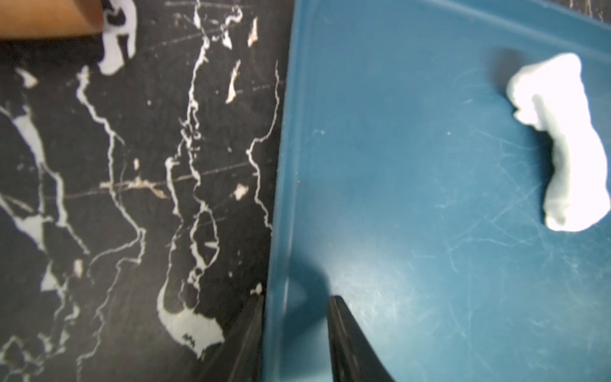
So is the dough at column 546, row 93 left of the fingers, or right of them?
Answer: Right for the dough at column 546, row 93.
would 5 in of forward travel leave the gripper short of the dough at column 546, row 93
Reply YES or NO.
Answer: NO
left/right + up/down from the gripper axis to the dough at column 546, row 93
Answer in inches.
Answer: The sideways and vertical offset from the gripper's axis to the dough at column 546, row 93 is 4.8 in to the right and 3.1 in up.
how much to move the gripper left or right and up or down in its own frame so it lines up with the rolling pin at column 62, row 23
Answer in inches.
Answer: It's 3.0 in to the left and 4.0 in up in the gripper's frame.
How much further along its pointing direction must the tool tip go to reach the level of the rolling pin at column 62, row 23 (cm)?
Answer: 2.2 cm from the fingertips.
